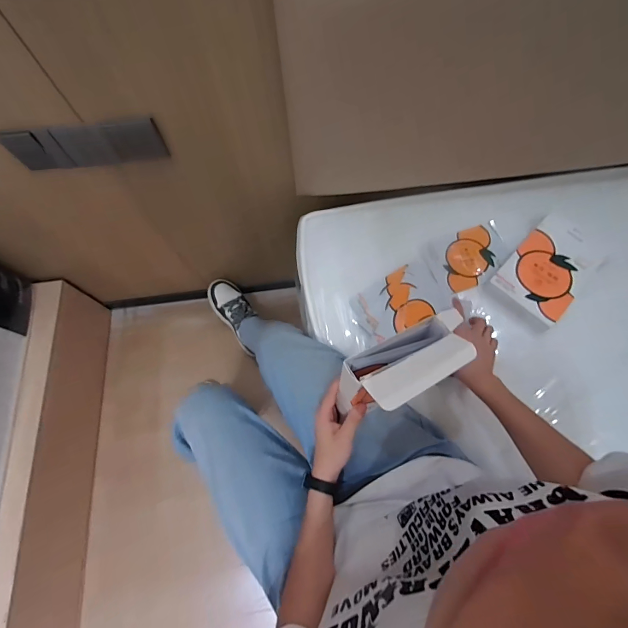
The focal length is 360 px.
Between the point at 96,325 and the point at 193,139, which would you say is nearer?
the point at 193,139

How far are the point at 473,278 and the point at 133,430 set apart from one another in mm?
1104

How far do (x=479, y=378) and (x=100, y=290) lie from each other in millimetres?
1116

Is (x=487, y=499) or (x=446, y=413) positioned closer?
(x=487, y=499)

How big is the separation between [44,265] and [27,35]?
68.6cm

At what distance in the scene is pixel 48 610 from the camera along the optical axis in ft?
3.017

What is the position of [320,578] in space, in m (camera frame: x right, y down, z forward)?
(0.011, 0.330, 0.474)

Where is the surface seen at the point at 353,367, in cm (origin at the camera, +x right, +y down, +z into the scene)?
(5.3, 6.7, 46.7)

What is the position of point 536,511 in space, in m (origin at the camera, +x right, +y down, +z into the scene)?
(0.198, 0.173, 0.324)

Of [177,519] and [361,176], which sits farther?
[177,519]

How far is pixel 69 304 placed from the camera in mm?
1078

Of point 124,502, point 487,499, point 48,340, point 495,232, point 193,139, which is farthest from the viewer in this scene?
point 124,502

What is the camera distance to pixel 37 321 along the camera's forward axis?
1007 millimetres

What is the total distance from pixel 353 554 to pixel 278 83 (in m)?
0.697

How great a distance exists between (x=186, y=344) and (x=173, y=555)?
26.06 inches

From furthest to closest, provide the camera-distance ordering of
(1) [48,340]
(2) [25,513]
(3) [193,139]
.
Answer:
1. (1) [48,340]
2. (2) [25,513]
3. (3) [193,139]

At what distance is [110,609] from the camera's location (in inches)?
44.39

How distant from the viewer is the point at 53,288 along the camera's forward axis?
1035 mm

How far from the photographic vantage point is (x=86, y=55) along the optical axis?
495 mm

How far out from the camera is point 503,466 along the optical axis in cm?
63.6

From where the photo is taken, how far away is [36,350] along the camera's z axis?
989 millimetres

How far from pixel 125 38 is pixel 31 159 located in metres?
0.305

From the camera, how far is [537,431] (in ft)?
1.693
